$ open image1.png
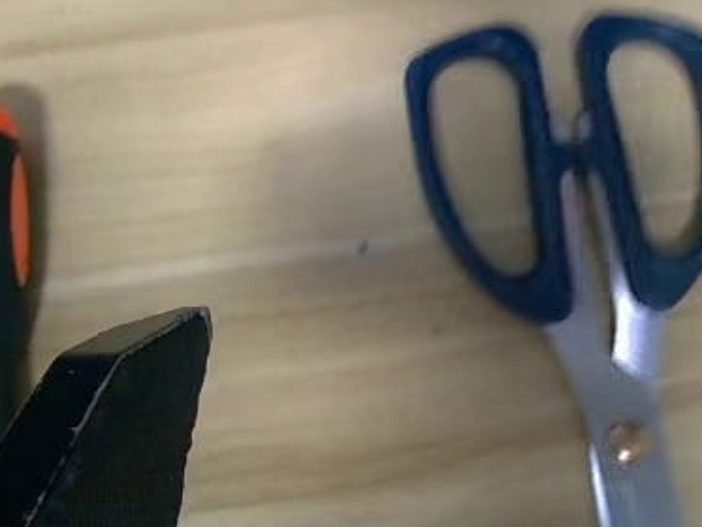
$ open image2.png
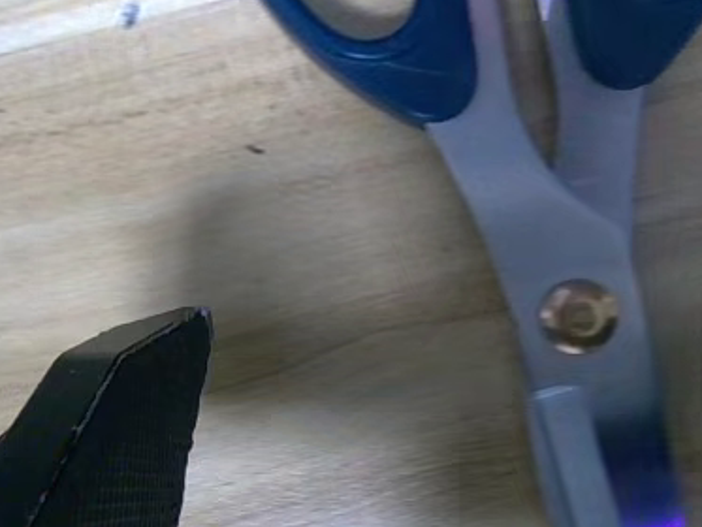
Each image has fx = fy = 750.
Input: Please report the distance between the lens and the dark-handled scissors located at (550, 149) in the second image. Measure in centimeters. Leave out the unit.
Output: 10.7
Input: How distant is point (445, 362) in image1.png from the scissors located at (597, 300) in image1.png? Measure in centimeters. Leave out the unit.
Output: 4.1
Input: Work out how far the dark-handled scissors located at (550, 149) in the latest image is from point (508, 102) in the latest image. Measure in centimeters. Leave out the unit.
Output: 1.0
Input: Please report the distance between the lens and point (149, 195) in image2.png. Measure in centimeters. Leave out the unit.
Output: 11.6
